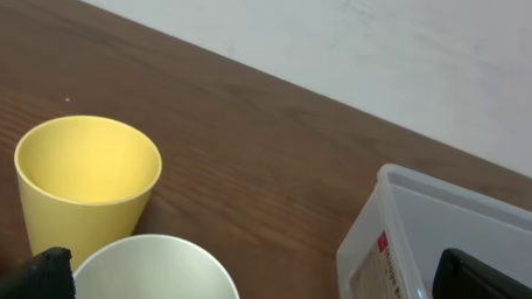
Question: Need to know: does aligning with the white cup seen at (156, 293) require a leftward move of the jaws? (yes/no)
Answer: yes

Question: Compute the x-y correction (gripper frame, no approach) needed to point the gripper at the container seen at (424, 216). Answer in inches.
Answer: right: 5.6, then down: 5.0

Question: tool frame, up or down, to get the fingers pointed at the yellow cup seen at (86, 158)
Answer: down

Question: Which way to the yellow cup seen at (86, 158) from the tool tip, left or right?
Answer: left

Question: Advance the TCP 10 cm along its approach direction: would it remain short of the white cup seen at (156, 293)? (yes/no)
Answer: no

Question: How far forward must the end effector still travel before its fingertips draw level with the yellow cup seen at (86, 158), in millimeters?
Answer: 153

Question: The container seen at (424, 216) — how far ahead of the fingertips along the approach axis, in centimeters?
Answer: 18.8

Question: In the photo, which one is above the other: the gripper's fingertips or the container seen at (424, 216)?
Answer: the container seen at (424, 216)

